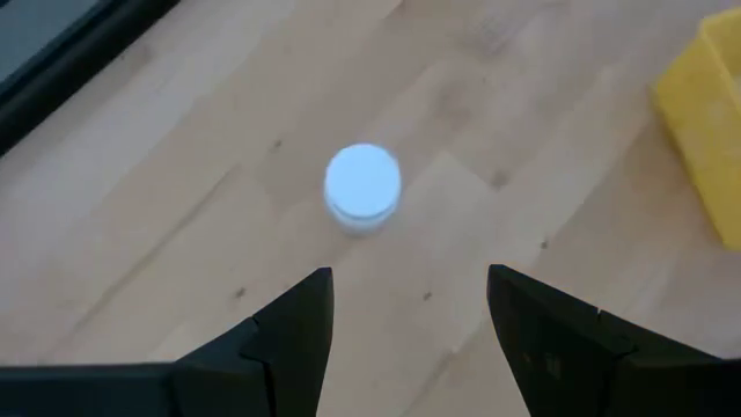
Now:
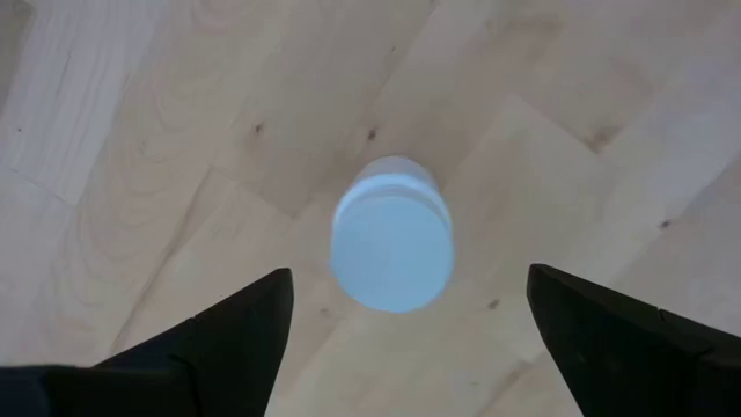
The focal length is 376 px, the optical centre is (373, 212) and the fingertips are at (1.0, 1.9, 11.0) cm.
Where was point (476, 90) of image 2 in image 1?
[419, 145]
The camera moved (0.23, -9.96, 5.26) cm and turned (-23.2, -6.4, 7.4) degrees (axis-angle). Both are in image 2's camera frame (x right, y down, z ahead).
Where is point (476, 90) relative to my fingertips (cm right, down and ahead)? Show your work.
Match in image 1: (419, 145)
Lens distortion: small
With the camera's turn undone = (419, 145) rotated by (23.2, 6.4, -7.4) degrees = (453, -49)
Shift in y = -49 - 90 = -139 px
Pixels from centre = -49 - 212 = -261 px
Depth = (focal length * move down - pixels from centre * move ahead) / shift = (376 * (-9.96) - (-261) * 5.26) / (-139) = (-3744.96 - (-1372.86)) / (-139) = -2372.1 / (-139) = 17.1 cm
Right of the camera = (x - centre x) * depth / focal length = (476 - 373) * 17.1 / 376 = 4.7 cm
Down from the camera = (y - centre y) * depth / focal length = (90 - 212) * 17.1 / 376 = -5.5 cm
From the fingertips = (right, down, depth) - fingertips = (4.7, -5.5, 17.1) - (1.0, 1.9, 11.0) = (3.7, -7.4, 6.1) cm
If I closed now, would that point be between the fingertips? no
